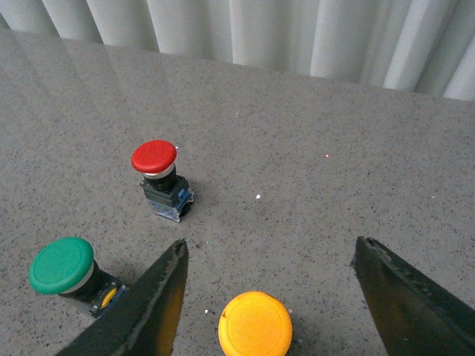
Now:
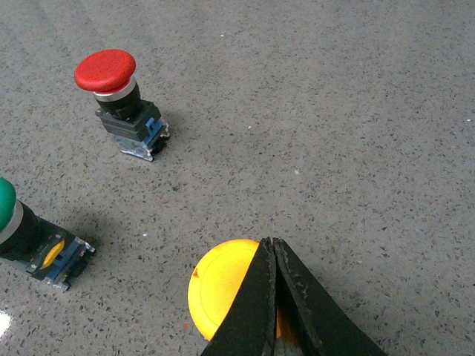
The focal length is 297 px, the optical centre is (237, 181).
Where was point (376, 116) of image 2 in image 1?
[360, 191]
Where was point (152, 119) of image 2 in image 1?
[183, 190]
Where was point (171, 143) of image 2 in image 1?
[194, 207]
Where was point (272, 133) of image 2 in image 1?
[276, 202]
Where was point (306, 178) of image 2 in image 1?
[303, 241]
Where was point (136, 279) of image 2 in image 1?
hidden
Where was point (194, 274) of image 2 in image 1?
[222, 316]
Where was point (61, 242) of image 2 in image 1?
[115, 288]
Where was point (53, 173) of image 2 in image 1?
[98, 229]
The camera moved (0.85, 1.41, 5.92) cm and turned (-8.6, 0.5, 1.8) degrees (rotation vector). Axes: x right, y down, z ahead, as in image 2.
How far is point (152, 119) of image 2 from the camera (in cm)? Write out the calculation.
Same point in image 1: (183, 190)
Lens distortion: small
With the camera's turn undone = (183, 190) rotated by (8.6, -0.5, -1.8) degrees = (180, 147)
Parallax in x = 180 − 152 = 28 px
Pixels from centre = 180 − 237 = -57 px
Depth = (focal length × move right − pixels from centre × move ahead) ÷ parallax = (297 × 0.85 − (-57) × 5.92) ÷ 28 = (252.45 − (-337.44)) ÷ 28 = 589.89 ÷ 28 = 21.1 cm
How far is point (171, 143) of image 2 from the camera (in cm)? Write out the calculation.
Same point in image 1: (194, 207)
Lens distortion: small
With the camera's turn undone = (194, 207) rotated by (8.6, -0.5, -1.8) degrees = (192, 164)
Parallax in x = 192 − 171 = 21 px
Pixels from centre = 192 − 237 = -45 px
Depth = (focal length × move right − pixels from centre × move ahead) ÷ parallax = (297 × 0.85 − (-45) × 5.92) ÷ 21 = (252.45 − (-266.4)) ÷ 21 = 518.85 ÷ 21 = 24.7 cm
